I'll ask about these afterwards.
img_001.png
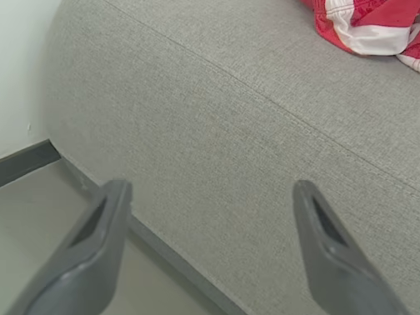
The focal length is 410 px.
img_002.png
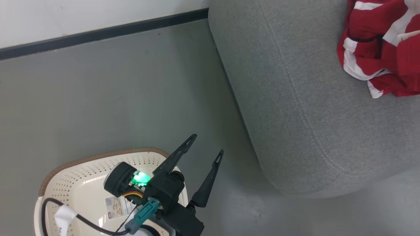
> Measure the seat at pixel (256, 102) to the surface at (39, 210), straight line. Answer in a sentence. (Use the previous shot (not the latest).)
They're about 0.409 m apart.
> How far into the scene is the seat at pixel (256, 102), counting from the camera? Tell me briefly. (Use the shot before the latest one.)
Maybe 0.364 m.
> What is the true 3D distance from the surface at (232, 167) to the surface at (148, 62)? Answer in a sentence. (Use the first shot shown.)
They're about 0.136 m apart.
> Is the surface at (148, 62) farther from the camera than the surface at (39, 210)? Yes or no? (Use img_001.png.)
No.
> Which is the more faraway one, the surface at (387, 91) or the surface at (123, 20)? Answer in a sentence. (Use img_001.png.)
The surface at (123, 20) is more distant.
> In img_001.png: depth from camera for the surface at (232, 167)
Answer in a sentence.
Its depth is about 0.378 m.
